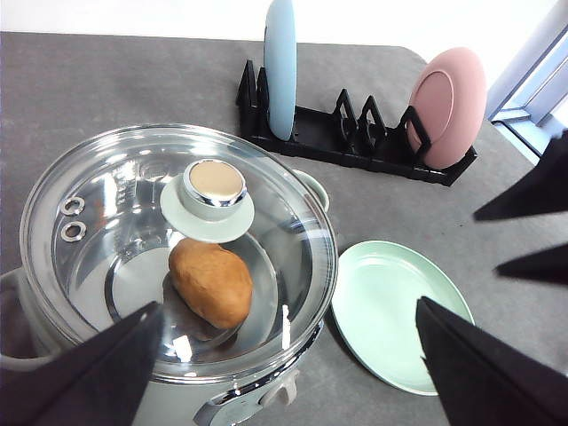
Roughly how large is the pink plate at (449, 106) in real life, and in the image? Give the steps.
Real span ≈ 18.9 cm
Edge pixels: (448, 50), (448, 167)
Span in pixels = 167 − 50 = 117 px
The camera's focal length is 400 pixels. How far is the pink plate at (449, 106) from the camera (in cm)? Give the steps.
Depth = focal length × real span / span in pixels = 400 × 18.9 / 117 = 64.6 cm
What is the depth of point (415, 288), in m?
0.565
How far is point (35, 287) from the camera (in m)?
0.258
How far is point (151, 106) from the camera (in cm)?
61.8
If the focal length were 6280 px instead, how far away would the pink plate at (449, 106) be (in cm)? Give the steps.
Depth = focal length × real span / span in pixels = 6280 × 18.9 / 117 = 1014.5 cm
